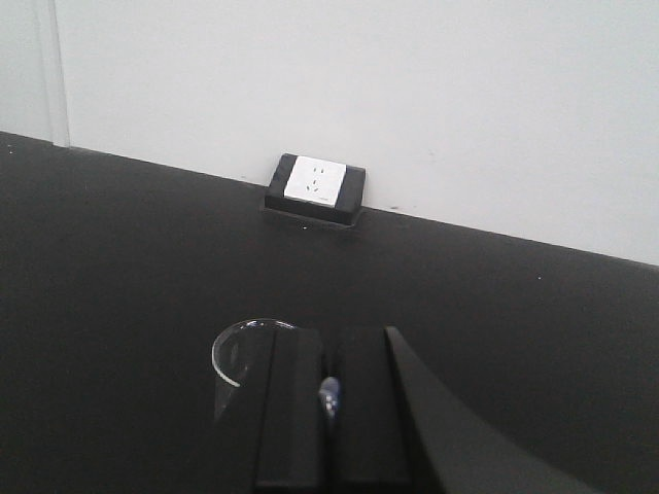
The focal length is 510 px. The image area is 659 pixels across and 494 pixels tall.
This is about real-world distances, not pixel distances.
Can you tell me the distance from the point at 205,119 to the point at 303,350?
811mm

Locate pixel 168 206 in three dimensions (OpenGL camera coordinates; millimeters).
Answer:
(-240, 38, -761)

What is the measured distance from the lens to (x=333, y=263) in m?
0.670

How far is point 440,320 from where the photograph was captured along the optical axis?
22.92 inches

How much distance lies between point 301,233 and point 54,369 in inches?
14.77

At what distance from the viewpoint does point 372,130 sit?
802mm

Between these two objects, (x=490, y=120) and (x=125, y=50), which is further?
(x=125, y=50)

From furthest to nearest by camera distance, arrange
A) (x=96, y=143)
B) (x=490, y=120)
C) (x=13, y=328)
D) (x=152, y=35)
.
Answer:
(x=96, y=143), (x=152, y=35), (x=490, y=120), (x=13, y=328)

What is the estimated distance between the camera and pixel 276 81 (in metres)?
0.806

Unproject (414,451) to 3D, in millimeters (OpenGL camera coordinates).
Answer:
(13, -33, -77)

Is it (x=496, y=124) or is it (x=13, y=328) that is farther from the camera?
(x=496, y=124)

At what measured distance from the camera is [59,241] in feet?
2.062

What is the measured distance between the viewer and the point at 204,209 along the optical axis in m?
0.769

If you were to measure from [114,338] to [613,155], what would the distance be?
0.691 m

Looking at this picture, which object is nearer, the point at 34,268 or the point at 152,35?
the point at 34,268

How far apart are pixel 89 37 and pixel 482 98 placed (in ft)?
2.101

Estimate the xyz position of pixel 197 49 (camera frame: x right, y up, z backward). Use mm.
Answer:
(-211, 290, -814)

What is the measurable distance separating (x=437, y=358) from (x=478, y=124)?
0.393 meters

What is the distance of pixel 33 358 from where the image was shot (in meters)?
0.444

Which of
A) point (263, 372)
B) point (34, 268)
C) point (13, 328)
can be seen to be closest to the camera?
point (263, 372)

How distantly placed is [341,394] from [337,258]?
590 millimetres

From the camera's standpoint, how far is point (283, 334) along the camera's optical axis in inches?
4.38

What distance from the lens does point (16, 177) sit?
0.788 metres
